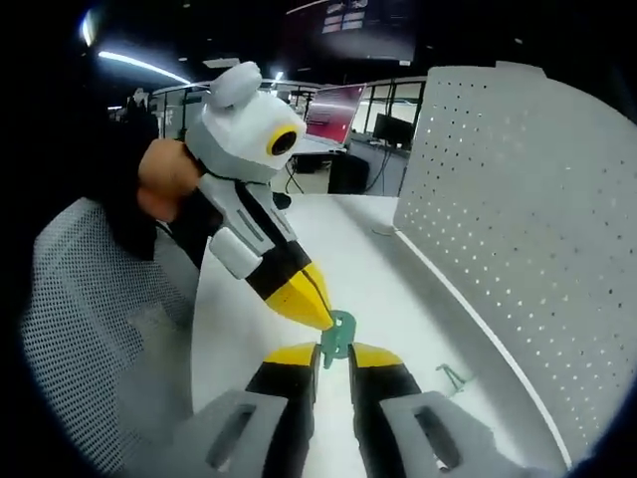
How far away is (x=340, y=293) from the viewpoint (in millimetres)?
278

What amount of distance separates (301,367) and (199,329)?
0.601ft

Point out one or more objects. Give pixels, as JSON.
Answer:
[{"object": "pegboard", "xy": [518, 219]}]

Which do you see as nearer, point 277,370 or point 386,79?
point 277,370

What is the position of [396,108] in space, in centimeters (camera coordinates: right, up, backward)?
(158.1, 321.5, -404.1)

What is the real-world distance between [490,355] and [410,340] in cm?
13.3

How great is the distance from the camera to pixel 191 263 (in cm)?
25.9

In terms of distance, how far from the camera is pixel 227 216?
107mm

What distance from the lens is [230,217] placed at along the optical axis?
4.30 inches

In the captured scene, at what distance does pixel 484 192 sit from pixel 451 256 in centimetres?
12.0

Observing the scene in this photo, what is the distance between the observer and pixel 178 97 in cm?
310.0

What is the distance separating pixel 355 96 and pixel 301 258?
0.658 metres

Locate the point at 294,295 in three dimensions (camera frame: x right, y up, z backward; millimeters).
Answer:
(-21, -31, -123)

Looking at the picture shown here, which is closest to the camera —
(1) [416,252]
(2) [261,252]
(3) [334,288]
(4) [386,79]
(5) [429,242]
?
(2) [261,252]

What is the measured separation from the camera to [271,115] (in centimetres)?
11.1

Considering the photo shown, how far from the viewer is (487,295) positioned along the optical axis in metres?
0.240

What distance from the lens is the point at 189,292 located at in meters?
0.226

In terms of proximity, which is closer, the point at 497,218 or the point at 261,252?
the point at 261,252
